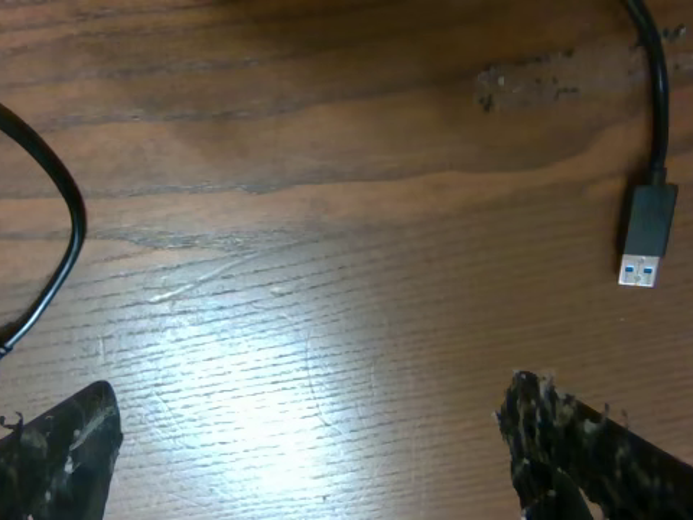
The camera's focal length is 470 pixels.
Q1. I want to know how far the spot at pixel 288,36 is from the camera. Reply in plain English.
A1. Its depth is about 15.1 cm.

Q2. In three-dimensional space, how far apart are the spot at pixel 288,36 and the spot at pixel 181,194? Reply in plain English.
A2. The distance is about 6.4 cm.

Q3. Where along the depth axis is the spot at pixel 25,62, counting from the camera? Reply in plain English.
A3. About 14.0 cm from the camera.

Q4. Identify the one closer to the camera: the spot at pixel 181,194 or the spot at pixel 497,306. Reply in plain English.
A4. The spot at pixel 181,194 is closer to the camera.

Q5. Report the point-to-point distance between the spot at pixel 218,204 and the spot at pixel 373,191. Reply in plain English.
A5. approx 5.6 cm

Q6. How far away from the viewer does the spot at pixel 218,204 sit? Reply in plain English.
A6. That's 16.4 cm.

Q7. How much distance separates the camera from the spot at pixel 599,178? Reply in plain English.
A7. The depth is 18.5 cm.

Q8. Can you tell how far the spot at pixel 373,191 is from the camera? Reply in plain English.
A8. Looks like 17.2 cm.

